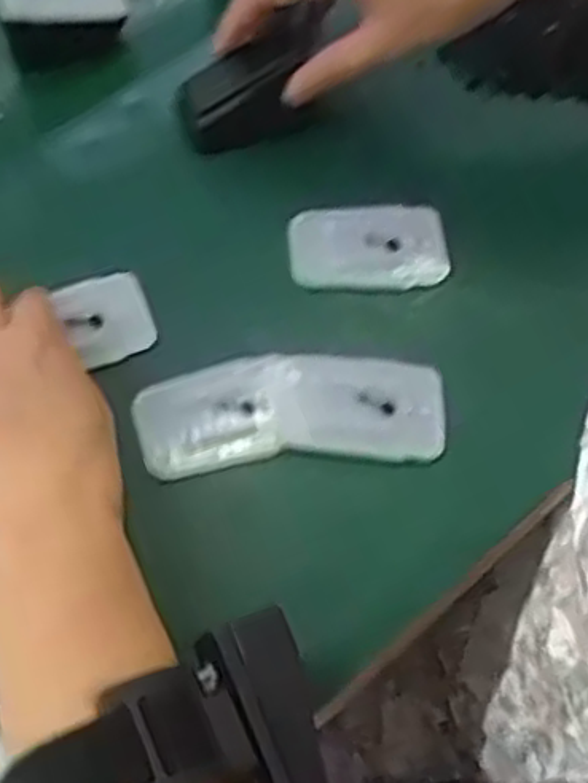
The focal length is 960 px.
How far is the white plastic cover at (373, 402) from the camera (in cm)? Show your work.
Edges: (281, 399), (445, 416)
Actual size ≈ 6.9 cm
Apparent size = √((445 - 281)² + (416 - 399)²) = 165 px
Distance = focal length × actual size / apparent size = 960 × 6.9 / 165 = 40.1 cm
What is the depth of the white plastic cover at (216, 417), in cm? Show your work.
Edges: (131, 411), (280, 374)
Actual size ≈ 6.5 cm
Apparent size = √((280 - 131)² + (411 - 374)²) = 154 px
Distance = focal length × actual size / apparent size = 960 × 6.5 / 154 = 40.5 cm
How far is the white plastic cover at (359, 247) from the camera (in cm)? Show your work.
Edges: (288, 248), (447, 248)
Actual size ≈ 7.5 cm
Apparent size = 447 - 288 = 159 px
Distance = focal length × actual size / apparent size = 960 × 7.5 / 159 = 45.3 cm
